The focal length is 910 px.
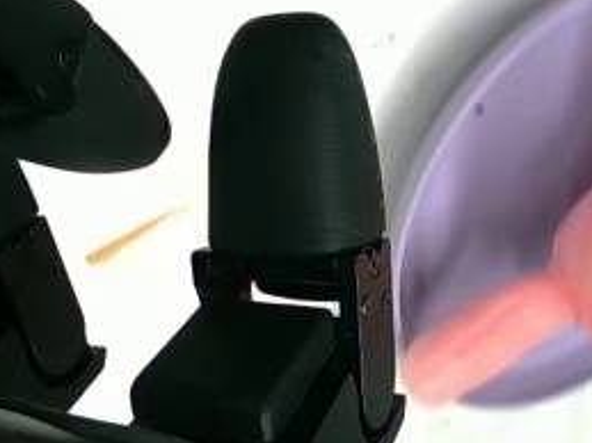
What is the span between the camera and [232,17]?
0.959ft

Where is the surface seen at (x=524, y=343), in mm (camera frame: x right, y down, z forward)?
(90, 49, 356)

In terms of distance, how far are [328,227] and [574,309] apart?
0.798 ft

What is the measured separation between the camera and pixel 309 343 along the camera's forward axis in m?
0.113

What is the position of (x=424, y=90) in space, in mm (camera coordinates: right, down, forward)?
(47, -48, 337)

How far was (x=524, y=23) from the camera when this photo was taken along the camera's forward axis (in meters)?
0.334

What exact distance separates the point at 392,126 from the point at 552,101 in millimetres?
70

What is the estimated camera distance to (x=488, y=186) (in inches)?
14.32

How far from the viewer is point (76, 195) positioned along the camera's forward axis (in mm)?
295

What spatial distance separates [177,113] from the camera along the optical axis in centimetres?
29.8

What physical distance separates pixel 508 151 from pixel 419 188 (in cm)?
5.1

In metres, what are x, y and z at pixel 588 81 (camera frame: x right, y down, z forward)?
(0.116, -0.055, 0.365)

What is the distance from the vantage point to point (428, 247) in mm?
360

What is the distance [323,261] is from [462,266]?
26.1 cm

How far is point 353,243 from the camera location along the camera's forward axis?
0.413 ft

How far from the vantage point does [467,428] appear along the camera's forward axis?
0.441m
